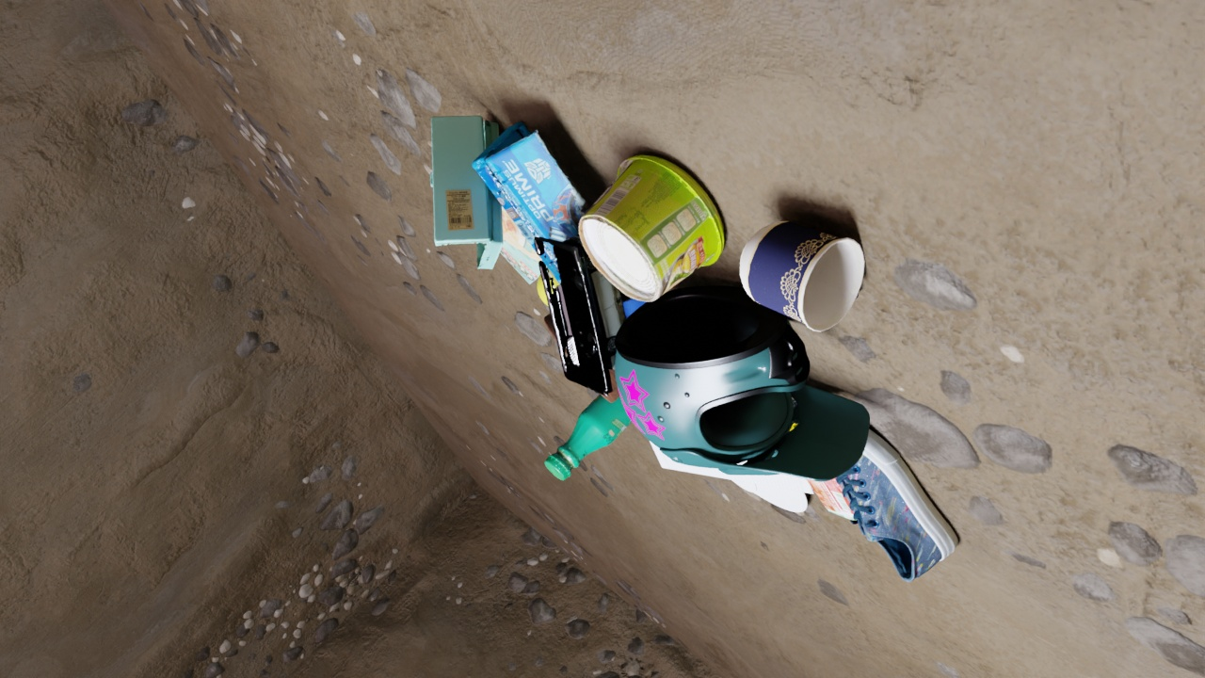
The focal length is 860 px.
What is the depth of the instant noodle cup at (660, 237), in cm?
92.4
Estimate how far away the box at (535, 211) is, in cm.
105.8
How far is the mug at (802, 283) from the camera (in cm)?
79.8
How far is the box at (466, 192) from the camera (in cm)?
107.9
